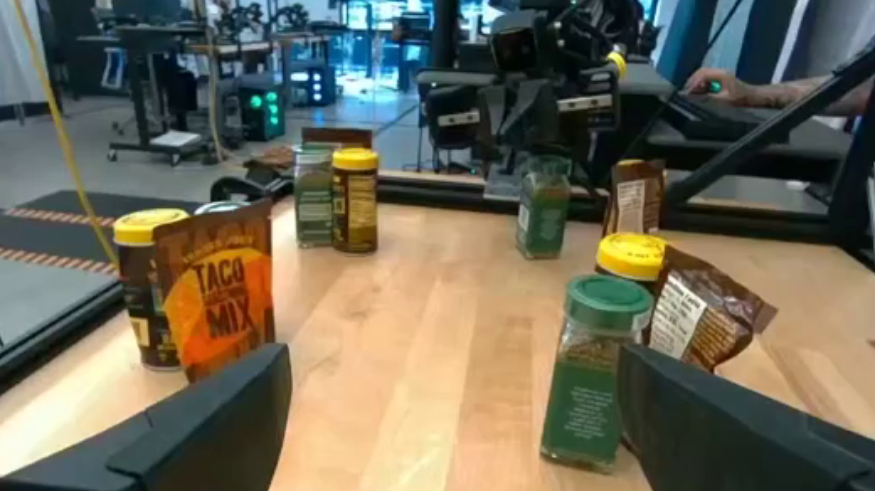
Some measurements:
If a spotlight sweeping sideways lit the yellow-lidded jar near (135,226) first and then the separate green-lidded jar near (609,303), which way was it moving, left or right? right
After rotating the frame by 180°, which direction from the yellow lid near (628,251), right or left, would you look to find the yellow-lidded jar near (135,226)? right
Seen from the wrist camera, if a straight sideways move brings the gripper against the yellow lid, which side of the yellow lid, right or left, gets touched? left
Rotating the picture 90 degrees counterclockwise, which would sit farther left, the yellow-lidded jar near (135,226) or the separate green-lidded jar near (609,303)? the yellow-lidded jar
